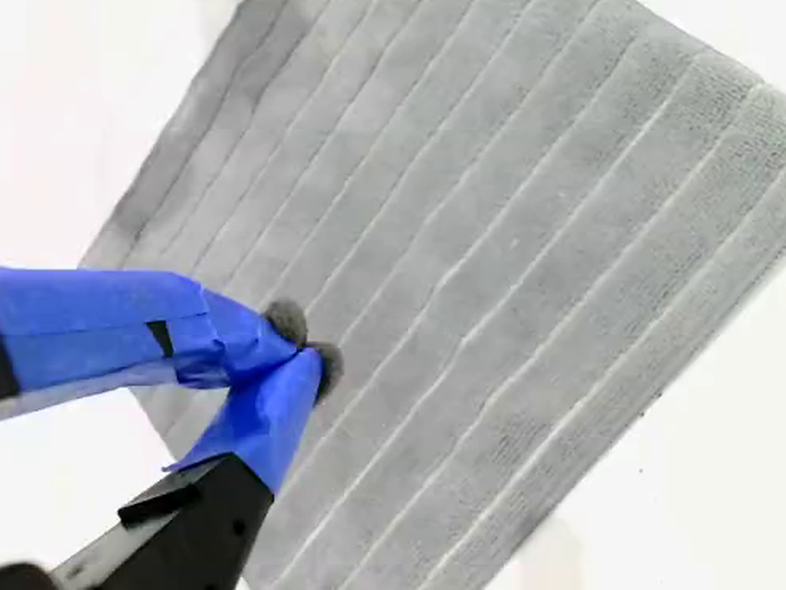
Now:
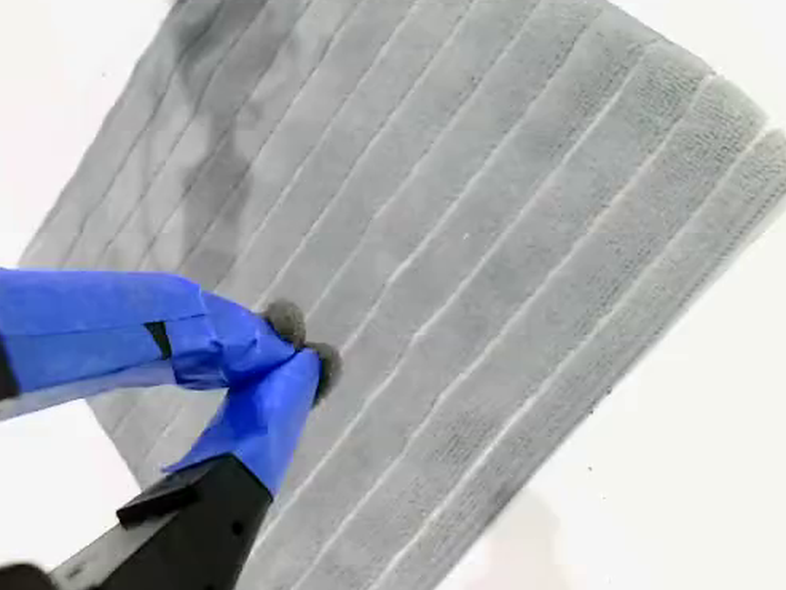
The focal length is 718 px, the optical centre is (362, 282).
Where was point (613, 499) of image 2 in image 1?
[663, 501]
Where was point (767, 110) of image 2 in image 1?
out of view
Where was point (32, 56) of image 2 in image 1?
[92, 73]
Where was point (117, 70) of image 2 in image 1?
[173, 86]
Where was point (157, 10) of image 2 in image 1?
[212, 28]
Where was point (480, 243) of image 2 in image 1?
[529, 248]
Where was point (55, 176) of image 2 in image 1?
[111, 187]
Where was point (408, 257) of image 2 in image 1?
[458, 262]
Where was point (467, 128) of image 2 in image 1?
[516, 137]
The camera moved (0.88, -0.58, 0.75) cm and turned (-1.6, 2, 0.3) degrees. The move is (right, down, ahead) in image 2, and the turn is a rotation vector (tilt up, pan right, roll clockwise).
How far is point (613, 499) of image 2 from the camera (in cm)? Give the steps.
Match in image 1: (663, 501)
Lens distortion: small
Corrected for the turn = (663, 501) rotated by (1.6, -2, -0.3) degrees = (633, 475)
Disparity in y = 475 - 499 = -24 px
Pixels from centre = 475 - 282 = 193 px
Depth = (focal length * move down - pixels from centre * move ahead) / disparity = (718 * (-0.58) - 193 * 0.75) / (-24) = (-416.44 - 144.75) / (-24) = -561.19 / (-24) = 23.4 cm
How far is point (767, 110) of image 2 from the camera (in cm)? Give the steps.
Match in image 1: out of view, so can't triangulate
Estimated depth: about 21.1 cm
